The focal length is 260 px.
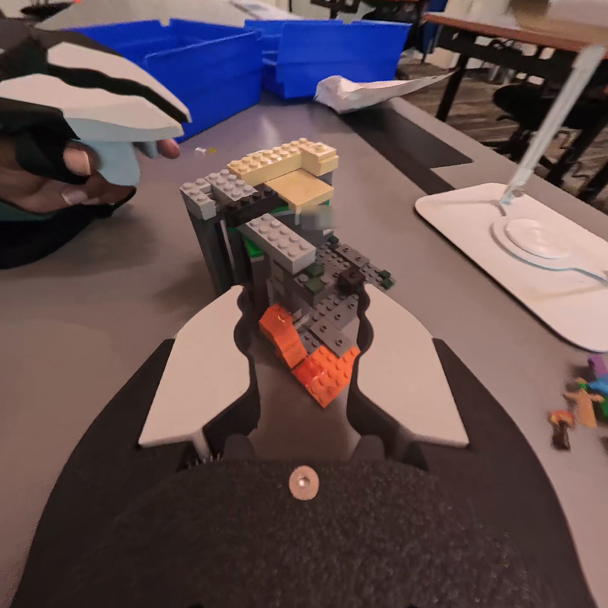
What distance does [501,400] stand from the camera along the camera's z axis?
0.567 feet

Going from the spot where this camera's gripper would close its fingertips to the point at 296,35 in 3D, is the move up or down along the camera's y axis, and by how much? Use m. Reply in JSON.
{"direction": "up", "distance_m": 0.454}

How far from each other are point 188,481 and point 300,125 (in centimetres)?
54.6

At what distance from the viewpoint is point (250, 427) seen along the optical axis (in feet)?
0.253

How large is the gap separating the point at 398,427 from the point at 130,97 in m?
0.204

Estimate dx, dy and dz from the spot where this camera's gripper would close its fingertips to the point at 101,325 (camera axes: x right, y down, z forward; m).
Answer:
(-0.154, 0.025, 0.050)

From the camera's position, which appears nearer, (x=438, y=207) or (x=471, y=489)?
(x=471, y=489)

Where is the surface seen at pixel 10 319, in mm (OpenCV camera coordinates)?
(-222, 12, 193)

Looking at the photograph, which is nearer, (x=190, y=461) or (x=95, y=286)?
(x=190, y=461)

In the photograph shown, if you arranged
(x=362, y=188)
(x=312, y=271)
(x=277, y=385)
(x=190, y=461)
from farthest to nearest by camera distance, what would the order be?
(x=362, y=188), (x=277, y=385), (x=312, y=271), (x=190, y=461)

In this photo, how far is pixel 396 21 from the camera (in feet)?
8.657

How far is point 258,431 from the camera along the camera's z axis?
15.4 cm

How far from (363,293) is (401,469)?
7.8cm

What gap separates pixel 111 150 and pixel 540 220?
422mm

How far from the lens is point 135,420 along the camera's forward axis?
0.065 m

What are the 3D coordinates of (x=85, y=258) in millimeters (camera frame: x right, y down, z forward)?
(-202, -42, 235)

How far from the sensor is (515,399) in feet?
0.570

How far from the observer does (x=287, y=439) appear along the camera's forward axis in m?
0.153

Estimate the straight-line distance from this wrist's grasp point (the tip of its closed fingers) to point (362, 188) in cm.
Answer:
25.1

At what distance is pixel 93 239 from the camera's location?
25.2 cm

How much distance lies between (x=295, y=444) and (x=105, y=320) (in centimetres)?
17.0

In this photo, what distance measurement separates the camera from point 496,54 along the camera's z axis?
1.395 meters

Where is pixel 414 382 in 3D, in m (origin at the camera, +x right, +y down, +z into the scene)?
(0.032, 0.023, 0.075)

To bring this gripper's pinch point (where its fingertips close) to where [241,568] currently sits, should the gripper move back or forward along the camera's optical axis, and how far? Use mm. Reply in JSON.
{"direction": "back", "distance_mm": 104}

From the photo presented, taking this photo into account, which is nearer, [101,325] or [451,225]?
[101,325]

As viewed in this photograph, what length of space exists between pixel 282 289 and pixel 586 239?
0.357 m

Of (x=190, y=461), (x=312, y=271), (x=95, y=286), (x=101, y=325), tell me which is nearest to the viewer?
(x=190, y=461)
